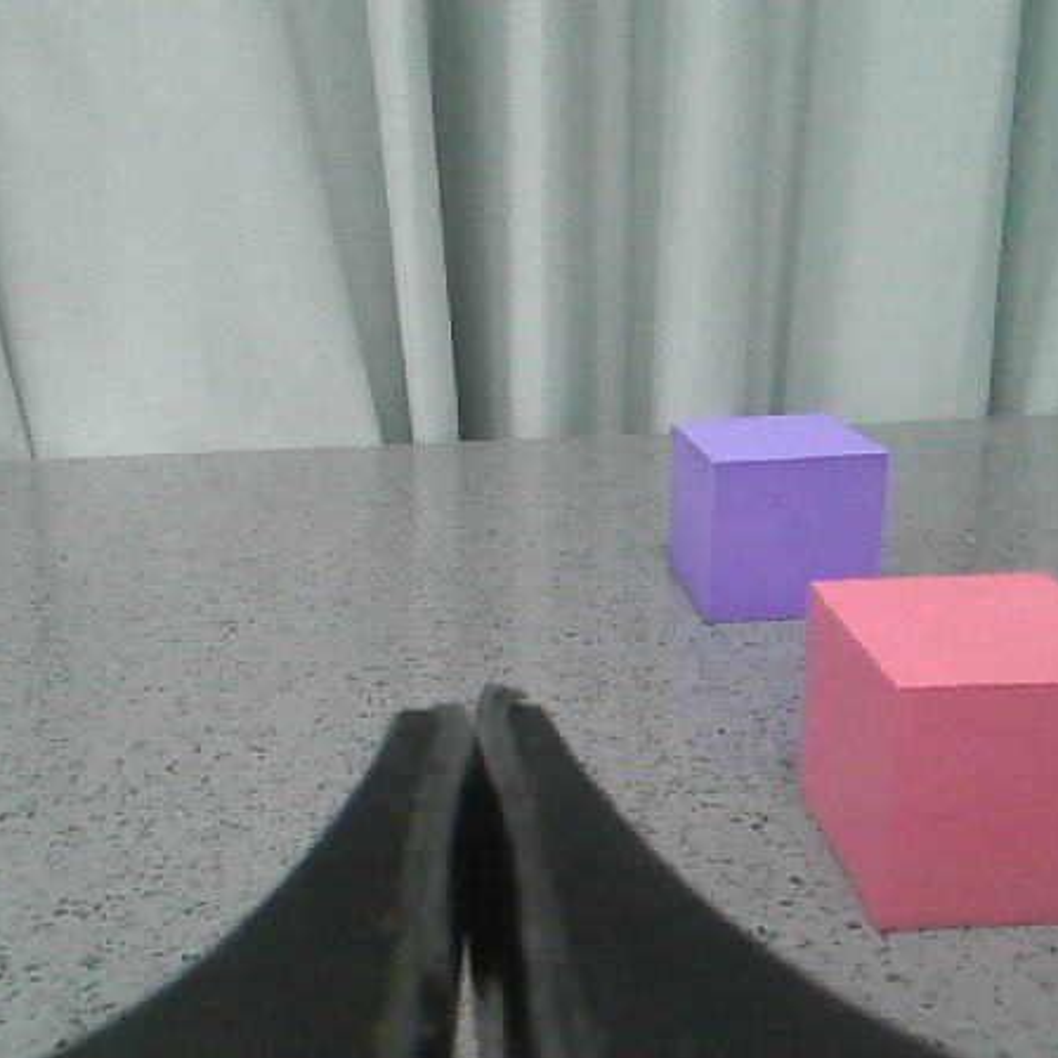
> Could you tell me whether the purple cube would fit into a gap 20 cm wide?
yes
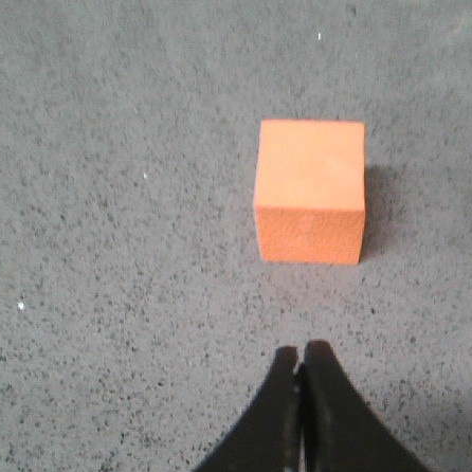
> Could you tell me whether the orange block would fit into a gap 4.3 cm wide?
no
